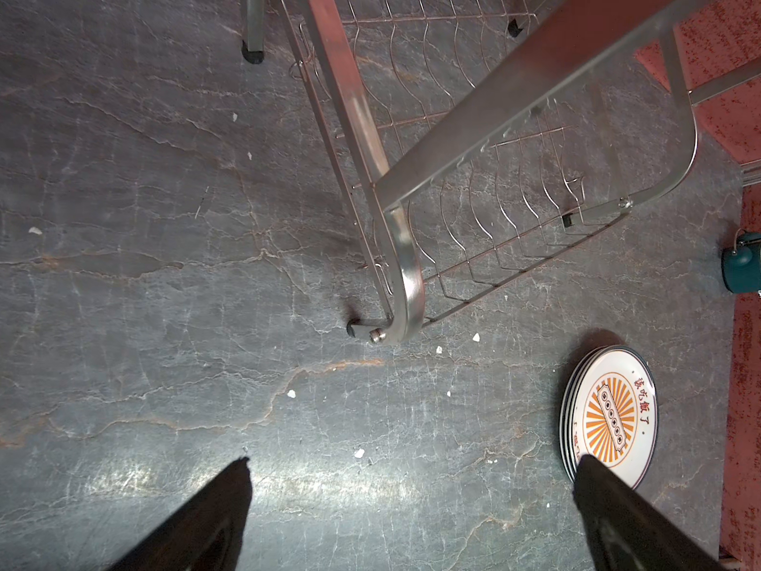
how far is the hand from the dish rack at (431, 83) at the finger tips
A: 25.2 centimeters
B: 35.6 centimeters
B
